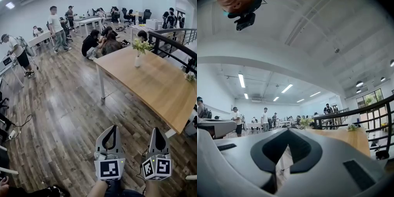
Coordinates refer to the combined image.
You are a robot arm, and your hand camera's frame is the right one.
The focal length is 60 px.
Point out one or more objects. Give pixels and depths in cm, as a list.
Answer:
- flowers [305,122]: 86.9 cm

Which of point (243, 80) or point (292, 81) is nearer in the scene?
point (243, 80)

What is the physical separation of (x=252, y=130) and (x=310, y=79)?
5368 millimetres

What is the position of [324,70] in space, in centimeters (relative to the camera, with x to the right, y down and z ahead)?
(160.1, -151.3, 290.7)

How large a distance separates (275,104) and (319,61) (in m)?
5.404

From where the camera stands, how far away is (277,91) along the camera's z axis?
16.880 feet

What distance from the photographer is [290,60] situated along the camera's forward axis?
1.377 metres

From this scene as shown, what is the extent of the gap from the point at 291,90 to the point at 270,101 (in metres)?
2.499

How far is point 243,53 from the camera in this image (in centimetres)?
68.9

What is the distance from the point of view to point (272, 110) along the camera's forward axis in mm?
5693

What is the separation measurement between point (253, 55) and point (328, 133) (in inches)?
74.01

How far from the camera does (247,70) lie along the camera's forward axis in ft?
6.959

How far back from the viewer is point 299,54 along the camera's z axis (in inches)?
70.06

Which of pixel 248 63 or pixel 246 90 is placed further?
pixel 246 90

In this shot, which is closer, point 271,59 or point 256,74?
point 271,59

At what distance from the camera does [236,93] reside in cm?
355.1

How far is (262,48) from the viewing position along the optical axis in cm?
97.1

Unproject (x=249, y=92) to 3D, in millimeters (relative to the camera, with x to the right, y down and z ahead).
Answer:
(-3868, -478, 4079)
